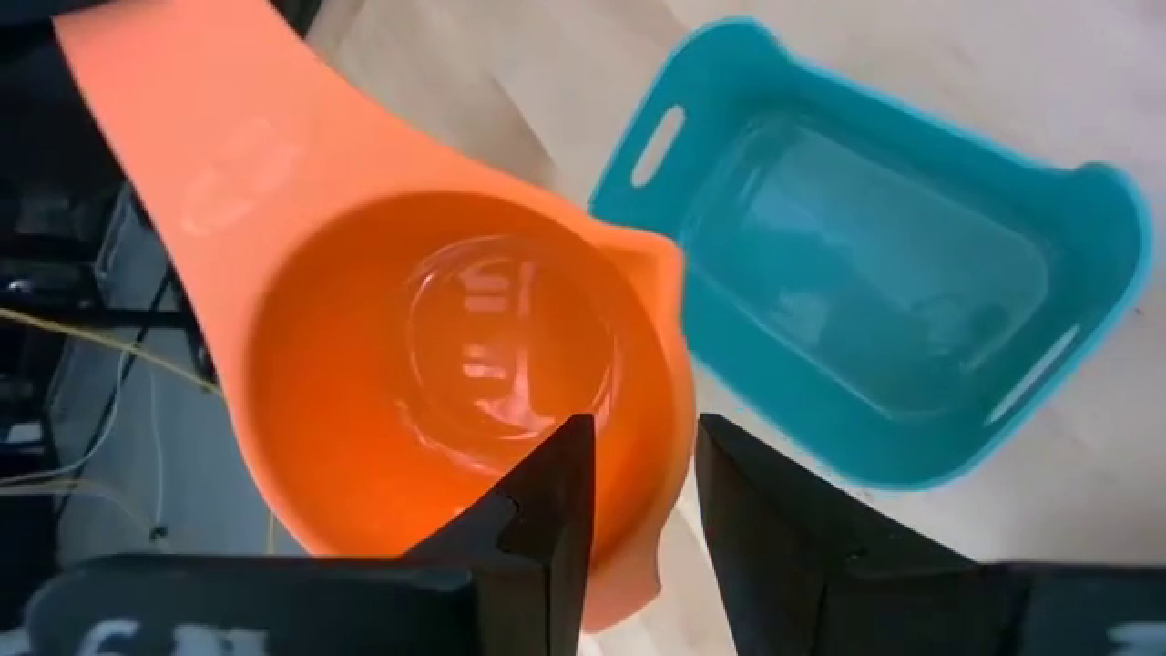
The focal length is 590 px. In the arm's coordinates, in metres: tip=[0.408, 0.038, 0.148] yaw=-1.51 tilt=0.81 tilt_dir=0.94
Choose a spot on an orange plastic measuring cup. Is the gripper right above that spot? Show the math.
Orange plastic measuring cup: at (430, 310)
Where the gripper would land: (828, 423)
Error right in the image ≈ -0.039 m
Error up in the image ≈ 0.026 m
Image right, in the arm's axes = (cos(yaw), sin(yaw)) = (cos(-1.51), sin(-1.51)) = (0.061, -0.998)
Image up, in the arm's axes = (-sin(yaw), cos(yaw)) = (0.998, 0.061)
Move = error right * image right + error up * image up = -0.039 * (0.061, -0.998) + 0.026 * (0.998, 0.061) = (0.024, 0.041) m
Target = tip + move = (0.408, 0.038) + (0.024, 0.041) = (0.432, 0.079) m
Distance to move = sqrt(0.024^2 + 0.041^2) = 0.048 m
Lined up (within 0.02 m)? 0.048 >= 0.02, so no
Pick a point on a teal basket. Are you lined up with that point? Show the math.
Teal basket: at (917, 265)
Where the gripper would land: (828, 423)
Error right in the image ≈ 0.023 m
Error up in the image ≈ 0.057 m
Image right, in the arm's axes = (cos(yaw), sin(yaw)) = (cos(-1.51), sin(-1.51)) = (0.061, -0.998)
Image up, in the arm's axes = (-sin(yaw), cos(yaw)) = (0.998, 0.061)
Move = error right * image right + error up * image up = 0.023 * (0.061, -0.998) + 0.057 * (0.998, 0.061) = (0.058, -0.019) m
Target = tip + move = (0.408, 0.038) + (0.058, -0.019) = (0.466, 0.019) m
Distance to move = sqrt(0.058^2 + (-0.019)^2) = 0.061 m
Lined up (within 0.02 m)? 0.061 >= 0.02, so no
